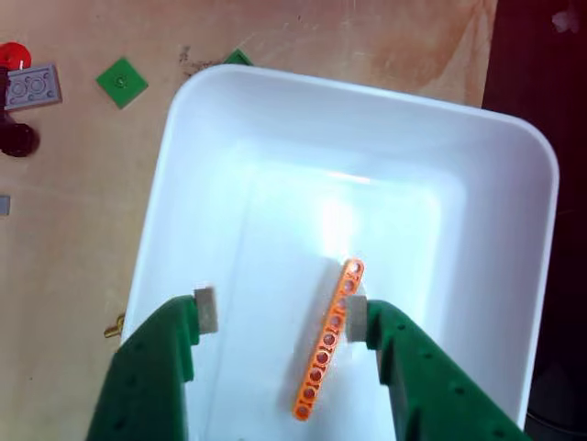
The straight-line distance between the green square Lego tile at (122, 82) and the point at (275, 403) is 28.3 cm.
In this image, the depth of the plywood table at (83, 184) is roughly 25.6 cm.
From the look of it, the green square Lego tile at (122, 82) is 25.9 cm from the camera.
Relative to the camera, the grey stud plate at (34, 87) sits at a depth of 25.4 cm.
